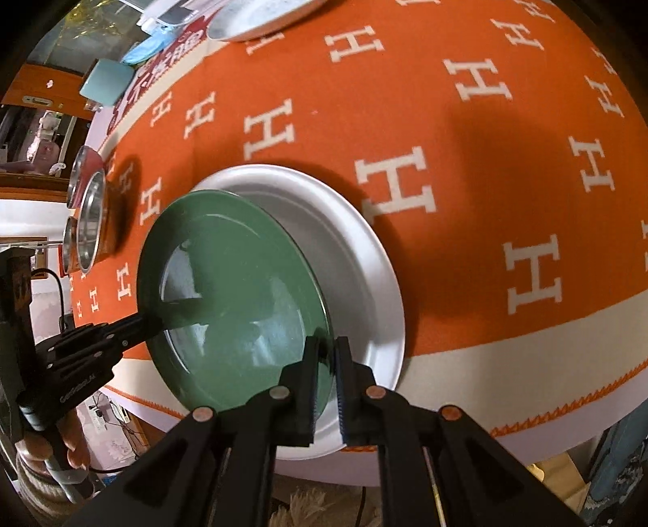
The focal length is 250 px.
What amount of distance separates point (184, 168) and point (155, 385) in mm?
268

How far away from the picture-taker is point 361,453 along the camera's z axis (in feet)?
0.518

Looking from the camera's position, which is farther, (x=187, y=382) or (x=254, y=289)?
(x=187, y=382)

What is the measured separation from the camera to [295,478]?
0.618 ft

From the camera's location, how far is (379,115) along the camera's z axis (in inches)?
5.57

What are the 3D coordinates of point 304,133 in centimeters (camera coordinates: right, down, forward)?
(-1.5, -10.8, 16.0)

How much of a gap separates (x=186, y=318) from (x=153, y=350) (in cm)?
5.3

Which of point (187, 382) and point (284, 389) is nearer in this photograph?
point (284, 389)

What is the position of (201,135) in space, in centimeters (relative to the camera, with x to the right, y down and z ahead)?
(-12.5, -14.5, 19.7)

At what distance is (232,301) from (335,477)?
0.176 m

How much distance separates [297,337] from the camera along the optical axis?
133mm

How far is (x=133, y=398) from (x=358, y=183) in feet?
1.462

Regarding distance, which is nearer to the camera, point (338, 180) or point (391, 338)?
point (391, 338)

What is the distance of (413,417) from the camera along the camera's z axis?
0.216 ft

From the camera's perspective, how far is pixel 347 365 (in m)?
0.090

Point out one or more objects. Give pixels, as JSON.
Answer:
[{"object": "teal cup", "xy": [105, 81]}]

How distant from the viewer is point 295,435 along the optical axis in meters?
0.062

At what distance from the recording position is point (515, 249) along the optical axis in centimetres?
11.9
